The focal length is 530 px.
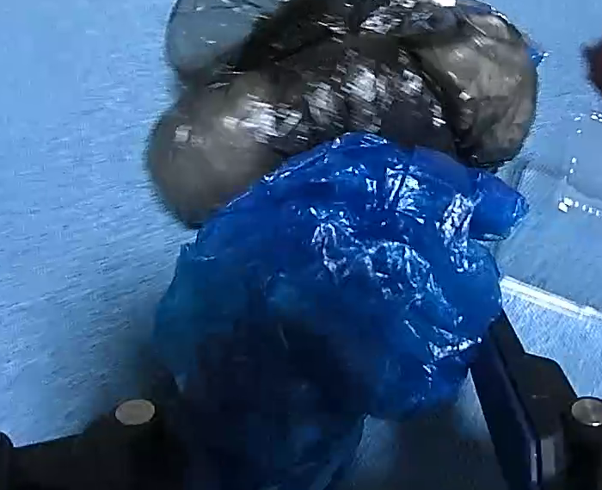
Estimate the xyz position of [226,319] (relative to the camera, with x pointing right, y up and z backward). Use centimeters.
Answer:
(-1.4, -1.4, -9.7)

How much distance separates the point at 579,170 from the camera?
184 mm

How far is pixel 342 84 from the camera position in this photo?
0.480 ft

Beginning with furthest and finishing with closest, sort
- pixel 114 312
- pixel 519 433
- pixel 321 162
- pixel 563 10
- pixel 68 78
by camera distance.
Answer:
pixel 563 10 > pixel 68 78 > pixel 114 312 > pixel 321 162 > pixel 519 433

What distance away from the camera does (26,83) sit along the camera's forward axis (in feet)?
0.71

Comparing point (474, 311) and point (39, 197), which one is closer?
point (474, 311)

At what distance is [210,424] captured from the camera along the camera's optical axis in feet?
0.30

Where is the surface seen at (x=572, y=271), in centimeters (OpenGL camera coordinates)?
(9.1, -1.1, -16.3)

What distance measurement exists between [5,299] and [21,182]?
0.05m

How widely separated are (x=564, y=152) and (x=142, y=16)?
0.21 metres

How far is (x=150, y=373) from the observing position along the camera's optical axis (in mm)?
151

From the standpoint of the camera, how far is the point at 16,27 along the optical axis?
24.1 centimetres

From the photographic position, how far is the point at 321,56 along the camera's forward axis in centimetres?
14.9

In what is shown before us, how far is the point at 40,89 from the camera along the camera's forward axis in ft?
0.70

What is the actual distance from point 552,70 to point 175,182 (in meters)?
0.17

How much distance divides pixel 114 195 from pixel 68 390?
0.235 ft

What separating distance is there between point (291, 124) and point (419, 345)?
8.0cm

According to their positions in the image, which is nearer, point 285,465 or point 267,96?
point 285,465

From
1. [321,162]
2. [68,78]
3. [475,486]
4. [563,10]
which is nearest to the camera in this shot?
[321,162]

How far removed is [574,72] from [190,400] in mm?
218

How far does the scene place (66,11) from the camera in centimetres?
24.5

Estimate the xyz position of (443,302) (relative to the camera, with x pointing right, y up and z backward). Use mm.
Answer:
(26, -11, -94)

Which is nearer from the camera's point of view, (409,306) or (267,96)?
(409,306)
